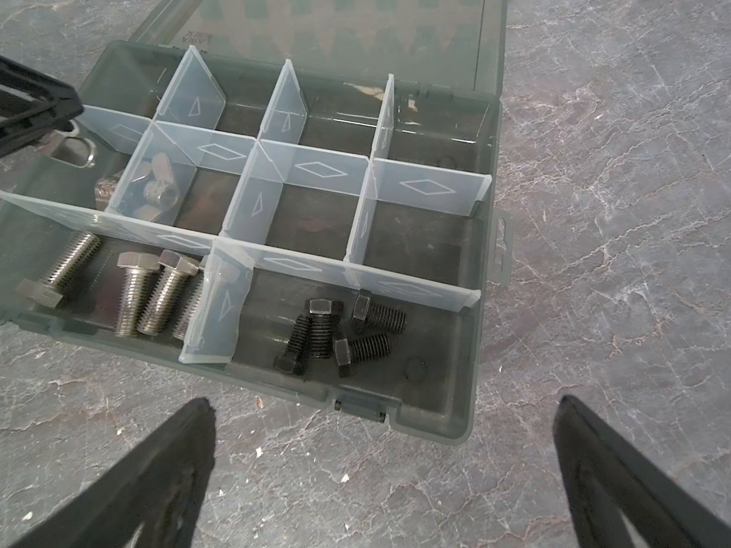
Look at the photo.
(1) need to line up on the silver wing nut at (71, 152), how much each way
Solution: Left by 20.7 centimetres and up by 2.0 centimetres
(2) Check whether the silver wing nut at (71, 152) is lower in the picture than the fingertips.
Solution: No
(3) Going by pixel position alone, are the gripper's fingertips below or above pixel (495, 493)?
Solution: Above
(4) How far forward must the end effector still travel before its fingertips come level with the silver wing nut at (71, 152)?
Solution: ~17.0 centimetres
